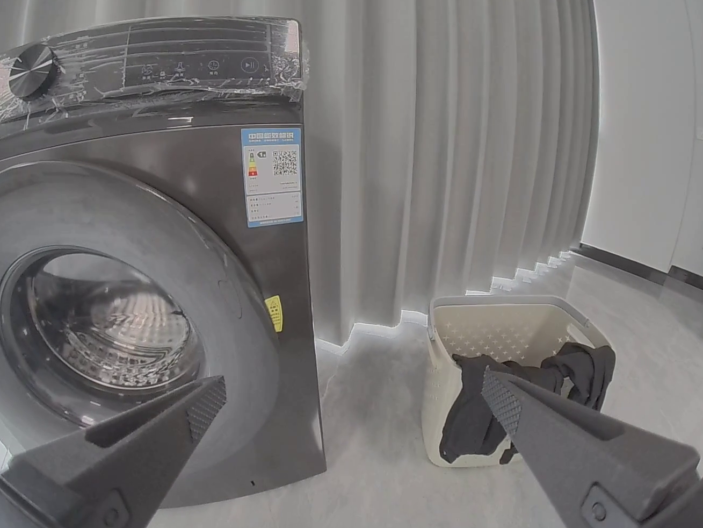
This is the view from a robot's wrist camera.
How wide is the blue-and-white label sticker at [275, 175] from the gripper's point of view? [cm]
Approx. 7 centimeters.
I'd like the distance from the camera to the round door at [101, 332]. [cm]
Approx. 35 centimeters.
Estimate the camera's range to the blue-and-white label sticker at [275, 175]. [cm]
Approx. 30 centimeters.
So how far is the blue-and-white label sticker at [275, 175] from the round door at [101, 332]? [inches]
Approx. 15 inches.
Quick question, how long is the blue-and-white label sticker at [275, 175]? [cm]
Approx. 11 centimeters.
